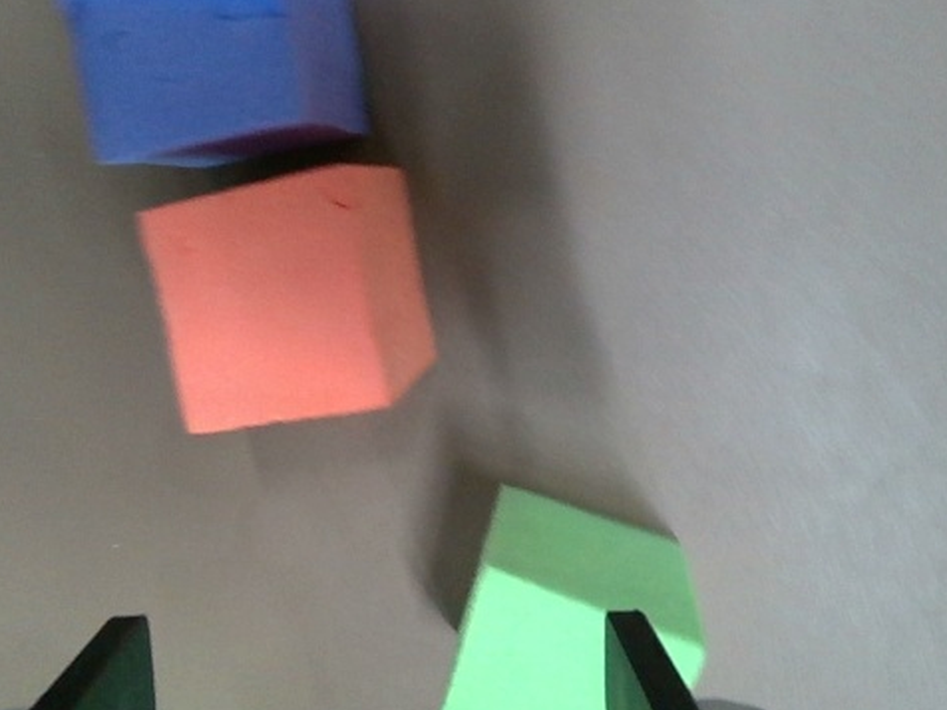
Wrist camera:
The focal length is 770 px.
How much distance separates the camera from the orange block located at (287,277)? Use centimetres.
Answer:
19.5 cm
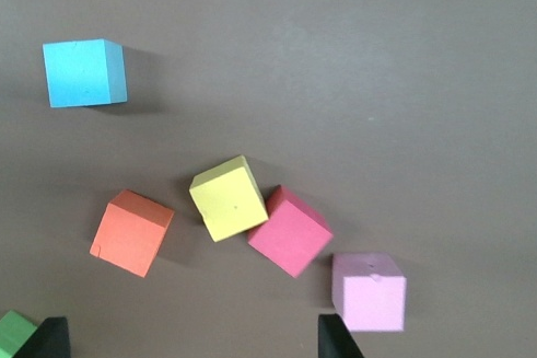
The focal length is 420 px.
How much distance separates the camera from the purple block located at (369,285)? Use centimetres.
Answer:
41.7 cm
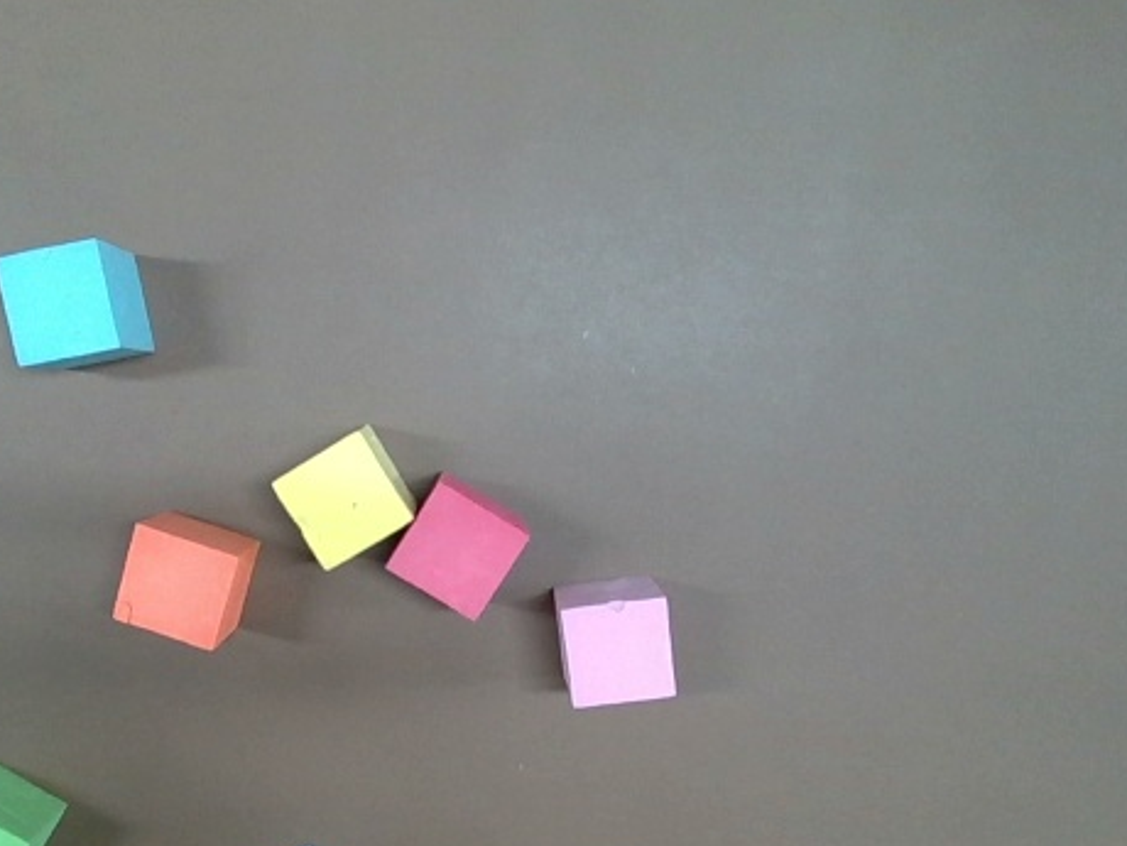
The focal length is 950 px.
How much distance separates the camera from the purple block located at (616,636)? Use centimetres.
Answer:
53.4 cm
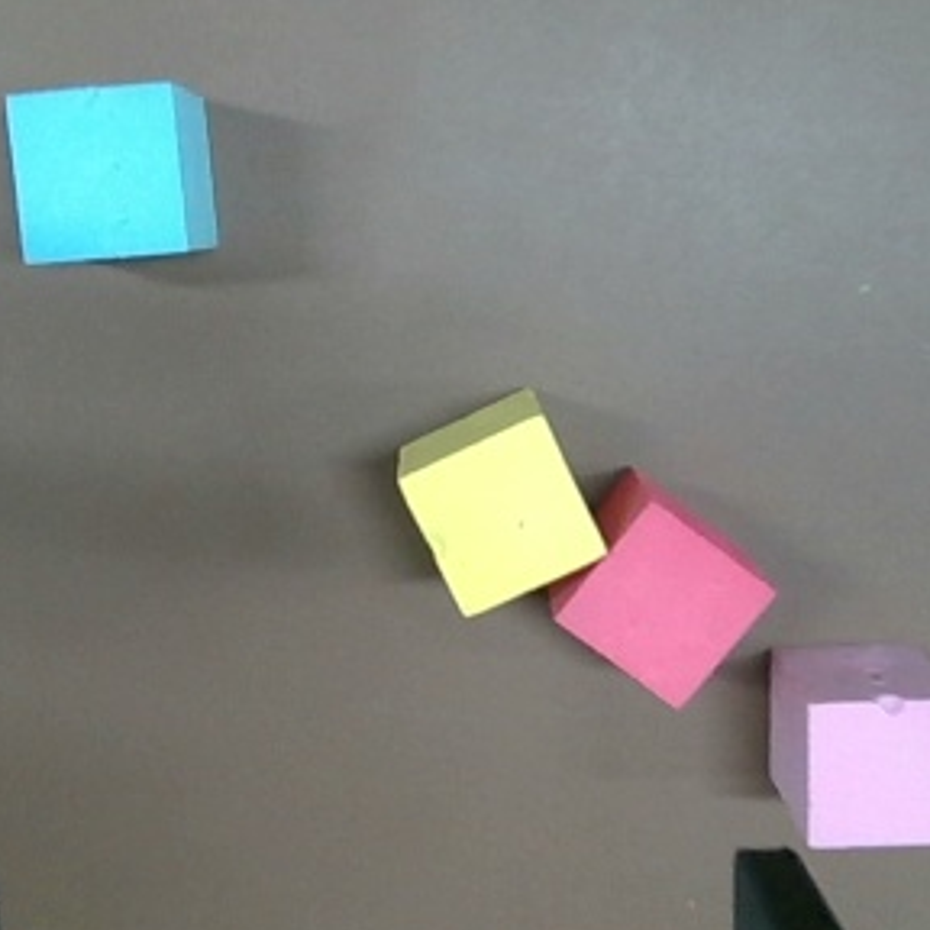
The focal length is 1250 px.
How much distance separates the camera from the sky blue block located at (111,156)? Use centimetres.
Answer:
43.5 cm
